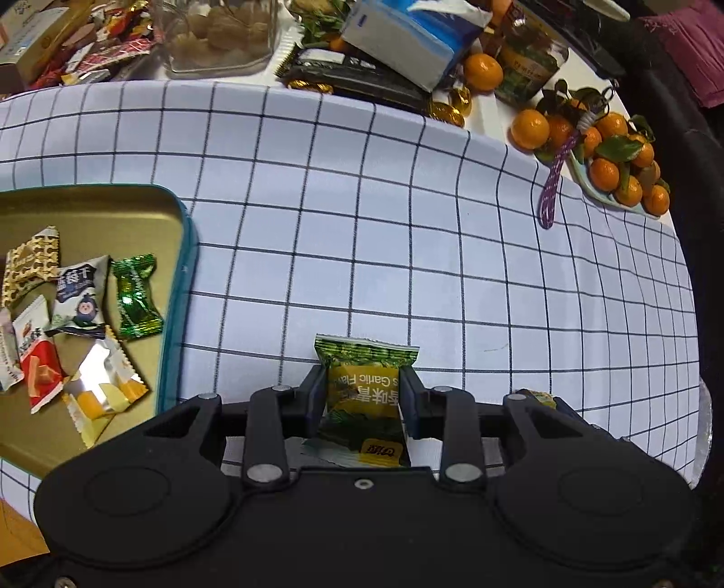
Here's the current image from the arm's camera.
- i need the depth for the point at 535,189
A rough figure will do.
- 11 in
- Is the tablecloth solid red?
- No, the tablecloth is white with a dark grid pattern.
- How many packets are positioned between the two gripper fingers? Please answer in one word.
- One
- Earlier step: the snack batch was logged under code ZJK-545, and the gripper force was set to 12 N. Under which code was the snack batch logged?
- Code ZJK-545
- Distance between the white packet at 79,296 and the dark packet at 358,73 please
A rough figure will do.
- 11 in
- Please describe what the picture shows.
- A black gripper is positioned around a green packet on a white cloth with dark grid lines, with a tray of wrapped snacks to the left and small orange fruits and other items in the background.
